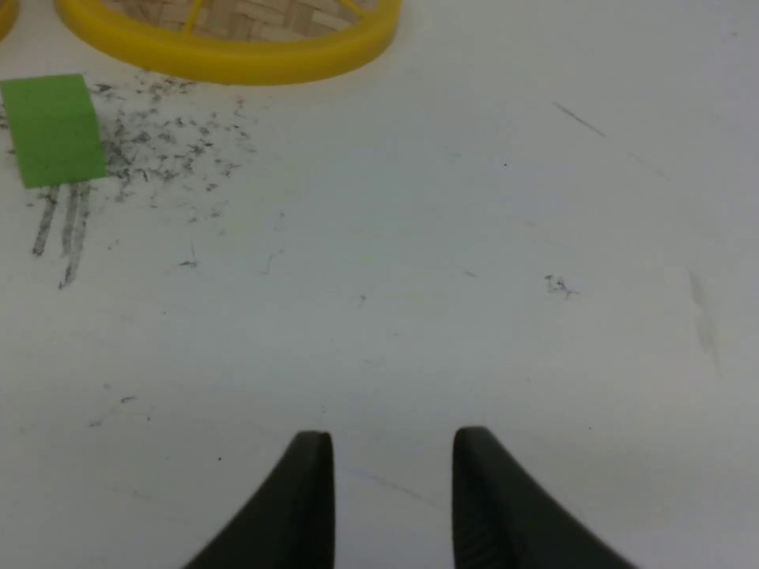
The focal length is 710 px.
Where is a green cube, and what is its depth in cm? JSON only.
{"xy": [47, 101], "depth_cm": 25.5}
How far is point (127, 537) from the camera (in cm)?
18.0
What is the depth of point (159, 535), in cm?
18.1
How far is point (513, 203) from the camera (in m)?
0.298
